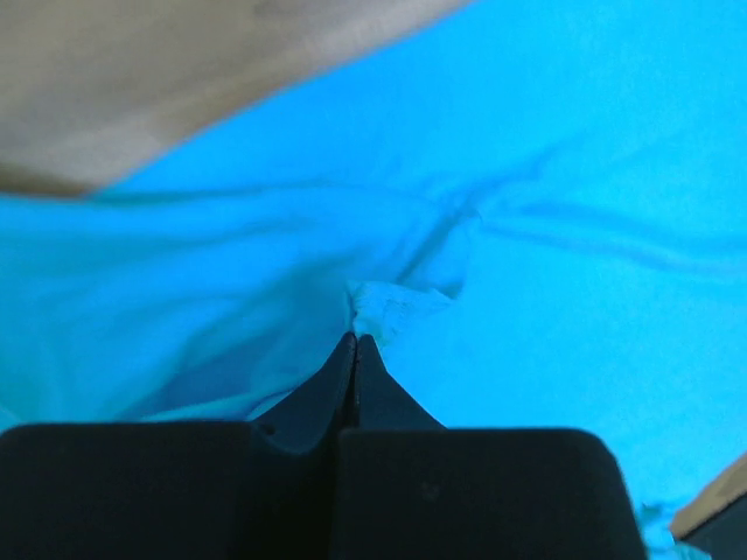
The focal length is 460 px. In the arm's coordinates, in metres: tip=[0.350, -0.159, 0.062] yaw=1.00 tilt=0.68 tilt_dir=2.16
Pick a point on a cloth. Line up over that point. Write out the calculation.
Cloth: pixel (532, 162)
Where the gripper would land: (325, 301)
Offset right in the picture ≈ 0.091 m
Offset up in the picture ≈ 0.057 m
Picture right, in the arm's axes = (cos(yaw), sin(yaw)) = (cos(1.00), sin(1.00)) = (0.540, 0.841)
Picture up, in the arm's axes = (-sin(yaw), cos(yaw)) = (-0.841, 0.540)
Move = offset right × picture right + offset up × picture up = 0.091 × (0.540, 0.841) + 0.057 × (-0.841, 0.540) = (0.001, 0.107) m
Goal = tip + move = (0.350, -0.159) + (0.001, 0.107) = (0.351, -0.052) m
Length of the move = √(0.001² + 0.107²) = 0.107 m
Lined up to begin with (within 0.02 m)? 0.107 ≥ 0.02, so no
